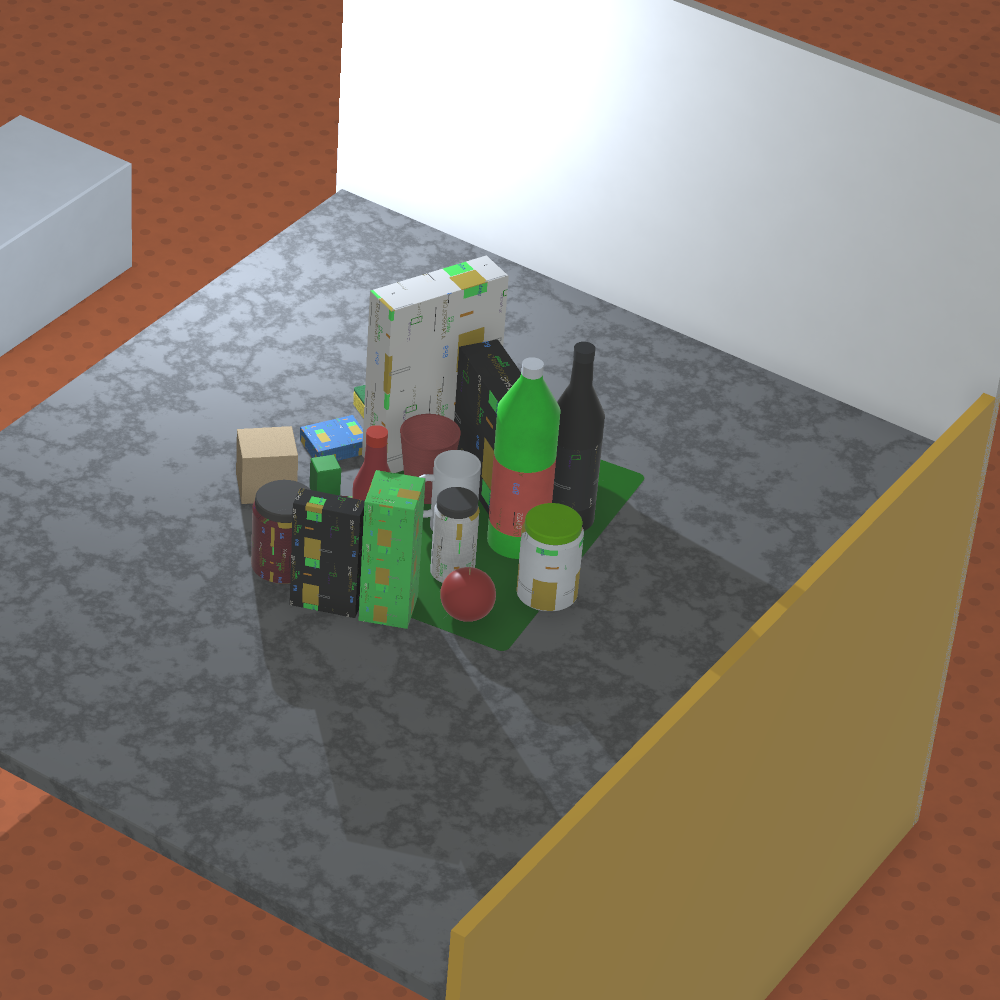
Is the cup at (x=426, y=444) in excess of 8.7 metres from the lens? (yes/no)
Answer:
No.
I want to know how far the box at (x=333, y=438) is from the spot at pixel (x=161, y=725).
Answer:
0.65 metres.
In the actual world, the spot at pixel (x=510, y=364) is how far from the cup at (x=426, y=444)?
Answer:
0.18 metres.
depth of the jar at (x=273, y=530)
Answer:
4.56 metres.
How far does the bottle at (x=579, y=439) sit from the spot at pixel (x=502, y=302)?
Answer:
0.25 metres.
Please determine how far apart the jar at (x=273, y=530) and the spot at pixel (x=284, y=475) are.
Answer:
0.20 metres.
